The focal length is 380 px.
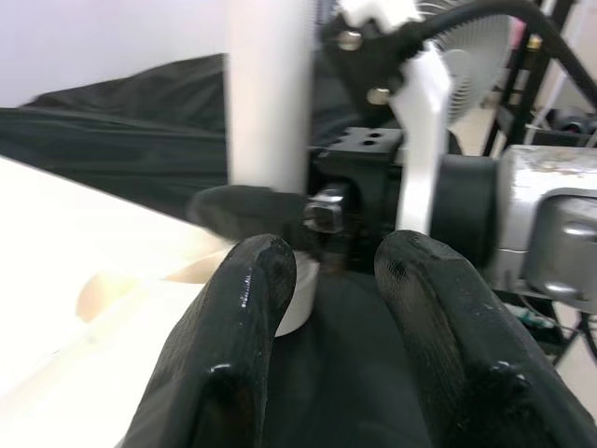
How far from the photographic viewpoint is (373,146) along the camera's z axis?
14.0 centimetres

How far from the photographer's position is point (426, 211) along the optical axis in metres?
0.130

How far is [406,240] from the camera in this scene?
0.091 meters

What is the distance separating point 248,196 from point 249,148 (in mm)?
21

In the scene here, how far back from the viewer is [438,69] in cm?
11.9

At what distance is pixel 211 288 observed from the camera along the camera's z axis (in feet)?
0.227

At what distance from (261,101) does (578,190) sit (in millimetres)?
117

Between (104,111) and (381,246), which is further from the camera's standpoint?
(104,111)

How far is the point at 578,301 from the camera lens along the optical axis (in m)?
0.119

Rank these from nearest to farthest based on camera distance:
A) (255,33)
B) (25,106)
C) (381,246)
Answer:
(381,246)
(255,33)
(25,106)

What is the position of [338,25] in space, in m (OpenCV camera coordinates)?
(0.010, -0.061, 0.117)

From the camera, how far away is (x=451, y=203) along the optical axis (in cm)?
13.4

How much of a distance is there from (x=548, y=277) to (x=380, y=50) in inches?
3.58

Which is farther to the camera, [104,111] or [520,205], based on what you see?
[104,111]

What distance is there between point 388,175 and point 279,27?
2.80 inches

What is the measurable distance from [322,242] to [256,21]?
8.8 centimetres

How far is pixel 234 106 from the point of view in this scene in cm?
16.2

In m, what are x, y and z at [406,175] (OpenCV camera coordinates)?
(0.035, -0.016, 0.131)

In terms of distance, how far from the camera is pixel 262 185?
0.165m

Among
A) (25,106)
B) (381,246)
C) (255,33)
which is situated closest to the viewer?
(381,246)

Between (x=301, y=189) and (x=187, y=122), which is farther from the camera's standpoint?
(x=187, y=122)

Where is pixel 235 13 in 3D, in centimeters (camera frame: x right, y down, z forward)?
(-2.7, -8.1, 14.6)

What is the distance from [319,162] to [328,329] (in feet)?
0.336
